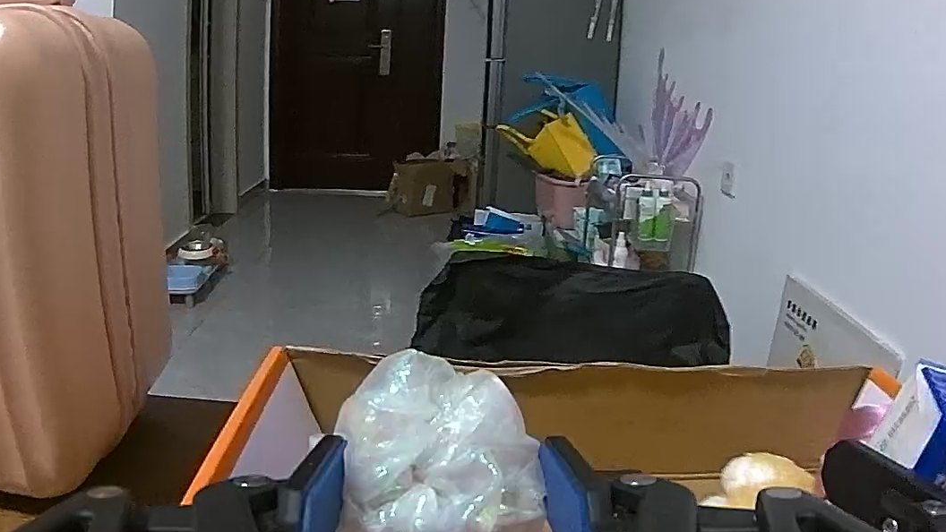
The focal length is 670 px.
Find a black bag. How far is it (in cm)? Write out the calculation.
Pixel: (487, 308)
Endpoints: (419, 307), (725, 314)
Size in the image = √((725 − 419)² + (314 − 307)²) = 306 px
Physical size ≈ 48.2 cm
Depth = focal length × physical size / size in the image = 670 × 48.2 / 306 = 105.5 cm
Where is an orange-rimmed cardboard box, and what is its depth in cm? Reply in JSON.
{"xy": [666, 422], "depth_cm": 33.0}
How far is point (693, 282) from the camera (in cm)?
100.1
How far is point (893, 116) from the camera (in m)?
0.92
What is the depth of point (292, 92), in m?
4.37
